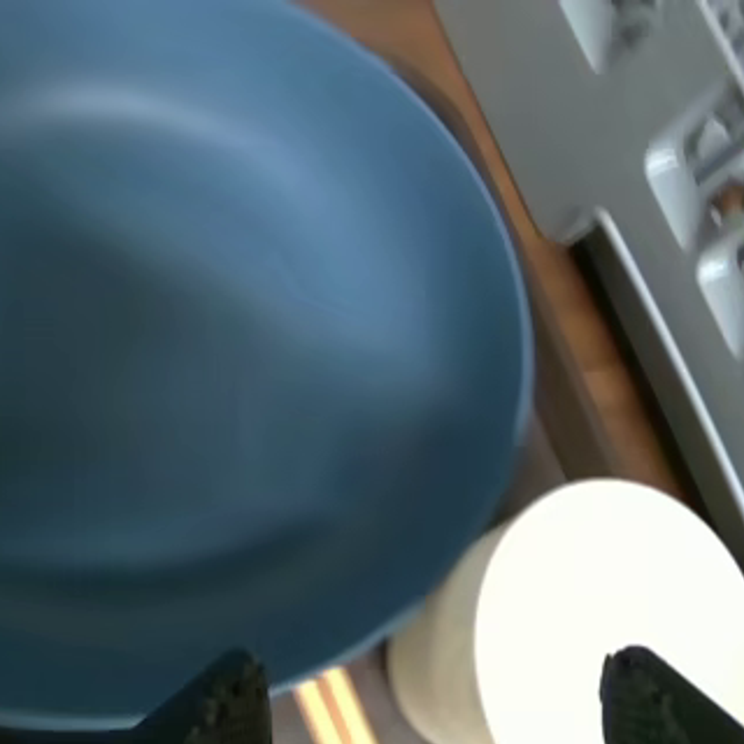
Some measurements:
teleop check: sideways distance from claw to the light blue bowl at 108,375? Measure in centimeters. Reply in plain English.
The horizontal offset in the image from the tool tip to the light blue bowl is 9.1 cm left.

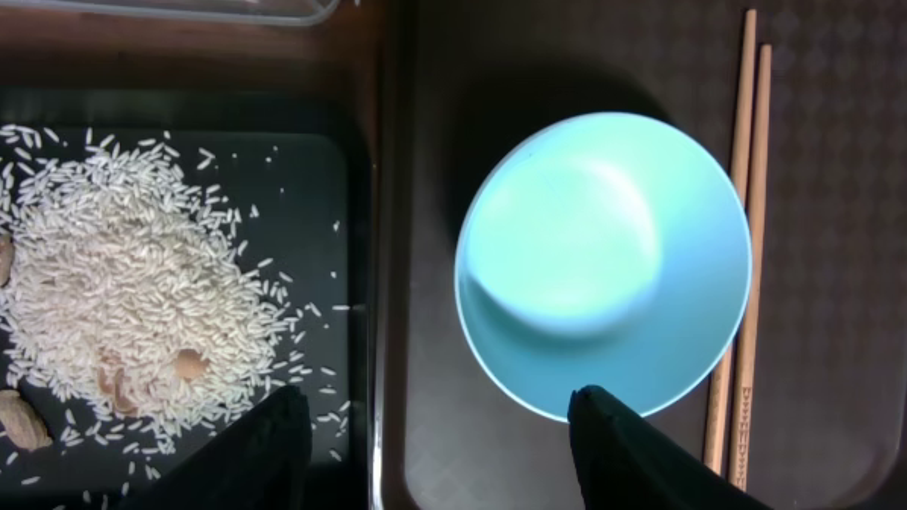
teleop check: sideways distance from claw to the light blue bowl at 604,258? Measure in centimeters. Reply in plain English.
The horizontal offset in the image from the tool tip to the light blue bowl is 7.9 cm right.

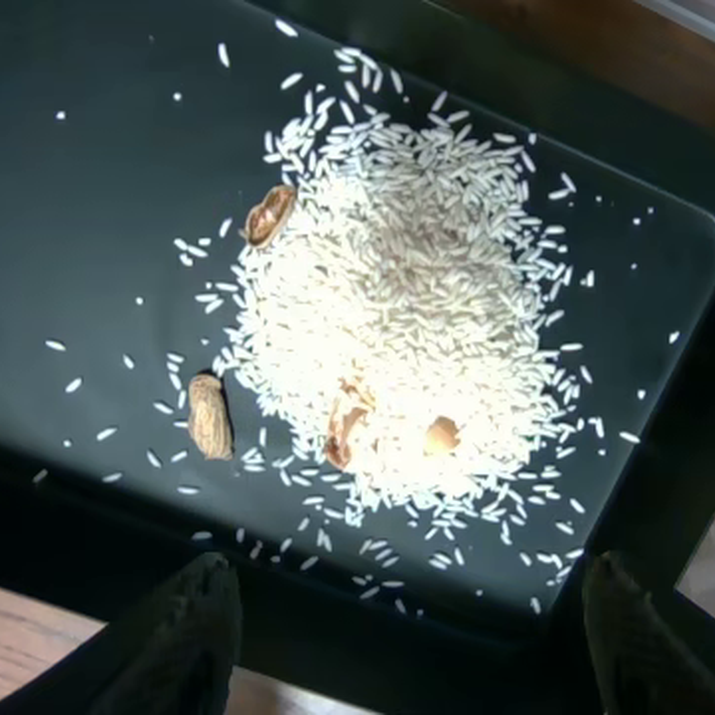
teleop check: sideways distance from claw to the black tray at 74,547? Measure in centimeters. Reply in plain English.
The horizontal offset in the image from the tool tip to the black tray at 74,547 is 10.3 cm left.

